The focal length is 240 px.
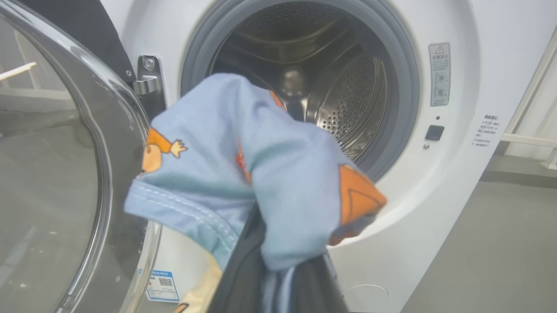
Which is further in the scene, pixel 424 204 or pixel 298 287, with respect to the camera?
pixel 424 204

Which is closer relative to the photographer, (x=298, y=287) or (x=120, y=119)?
(x=298, y=287)

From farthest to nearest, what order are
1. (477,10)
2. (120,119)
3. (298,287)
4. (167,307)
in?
1. (167,307)
2. (477,10)
3. (120,119)
4. (298,287)

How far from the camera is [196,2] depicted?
0.269 meters

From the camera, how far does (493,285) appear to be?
62.9 cm

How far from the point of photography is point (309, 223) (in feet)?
0.219

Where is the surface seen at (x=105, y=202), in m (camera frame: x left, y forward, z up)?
(0.176, 0.238, -0.046)

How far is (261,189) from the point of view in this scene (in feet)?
0.243

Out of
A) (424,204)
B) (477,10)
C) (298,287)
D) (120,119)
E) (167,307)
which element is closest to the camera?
(298,287)

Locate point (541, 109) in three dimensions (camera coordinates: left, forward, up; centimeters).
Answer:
(-132.3, 110.0, 23.8)

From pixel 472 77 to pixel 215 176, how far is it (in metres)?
0.360

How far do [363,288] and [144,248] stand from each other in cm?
43.9

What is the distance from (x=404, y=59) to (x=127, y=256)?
0.380m

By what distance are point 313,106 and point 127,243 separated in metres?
0.532

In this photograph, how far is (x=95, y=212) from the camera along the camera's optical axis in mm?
243

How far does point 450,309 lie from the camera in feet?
1.858

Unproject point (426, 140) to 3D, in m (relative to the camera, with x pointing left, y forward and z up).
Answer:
(-0.219, 0.346, 0.025)

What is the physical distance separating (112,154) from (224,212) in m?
0.175

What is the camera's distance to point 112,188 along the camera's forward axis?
228mm

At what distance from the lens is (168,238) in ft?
1.354

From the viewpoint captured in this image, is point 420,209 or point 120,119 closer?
point 120,119

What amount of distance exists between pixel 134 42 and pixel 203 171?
0.948ft

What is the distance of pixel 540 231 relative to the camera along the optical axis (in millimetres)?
839
